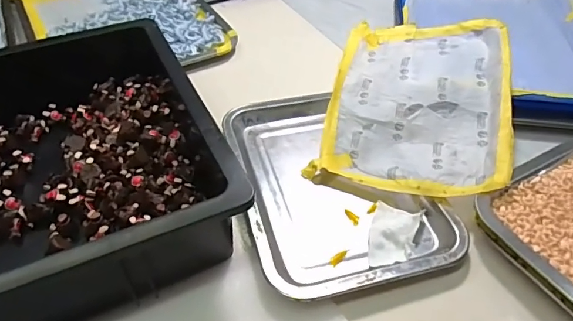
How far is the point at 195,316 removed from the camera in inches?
13.67

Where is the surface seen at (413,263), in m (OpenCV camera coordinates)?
(0.107, 0.086, 0.372)

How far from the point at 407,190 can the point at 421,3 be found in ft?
1.258

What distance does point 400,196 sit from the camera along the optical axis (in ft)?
1.448

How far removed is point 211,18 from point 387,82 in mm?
301

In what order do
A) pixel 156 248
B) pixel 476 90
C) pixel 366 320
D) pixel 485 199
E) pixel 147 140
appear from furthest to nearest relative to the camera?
pixel 476 90 → pixel 147 140 → pixel 485 199 → pixel 366 320 → pixel 156 248

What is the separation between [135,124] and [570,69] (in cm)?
53.0

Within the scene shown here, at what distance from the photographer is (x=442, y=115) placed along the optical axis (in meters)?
0.479

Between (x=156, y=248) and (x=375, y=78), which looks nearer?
(x=156, y=248)

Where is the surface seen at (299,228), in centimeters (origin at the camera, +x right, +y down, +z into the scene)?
(1.2, 6.4, 41.5)

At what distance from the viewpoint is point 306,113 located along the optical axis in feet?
1.756

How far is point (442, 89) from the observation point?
49.1 centimetres

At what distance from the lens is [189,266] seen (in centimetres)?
35.7

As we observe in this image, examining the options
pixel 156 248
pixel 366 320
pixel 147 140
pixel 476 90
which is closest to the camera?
pixel 156 248

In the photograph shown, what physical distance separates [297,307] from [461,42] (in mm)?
381

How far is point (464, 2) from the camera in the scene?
70.0 cm

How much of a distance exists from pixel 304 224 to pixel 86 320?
0.199m

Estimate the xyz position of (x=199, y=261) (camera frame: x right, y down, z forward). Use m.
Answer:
(-0.071, 0.082, 0.361)

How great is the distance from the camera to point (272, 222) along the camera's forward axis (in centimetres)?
41.6

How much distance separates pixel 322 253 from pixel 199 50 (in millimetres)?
360

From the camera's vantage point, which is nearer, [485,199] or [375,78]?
[485,199]

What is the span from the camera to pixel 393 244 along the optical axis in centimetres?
39.5

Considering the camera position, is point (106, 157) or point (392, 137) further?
point (392, 137)
